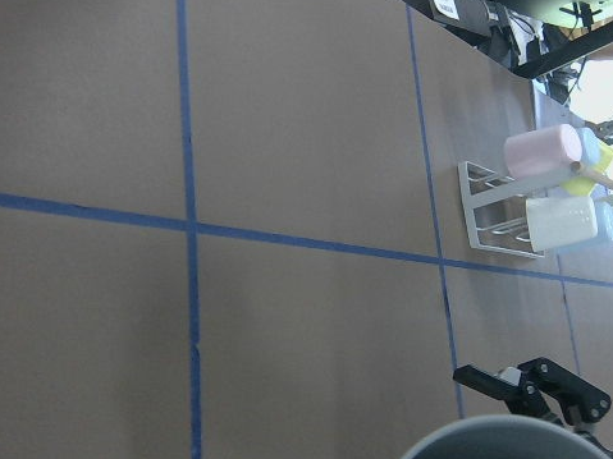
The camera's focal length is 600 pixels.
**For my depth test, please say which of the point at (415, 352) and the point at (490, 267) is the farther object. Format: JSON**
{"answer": "point at (490, 267)"}

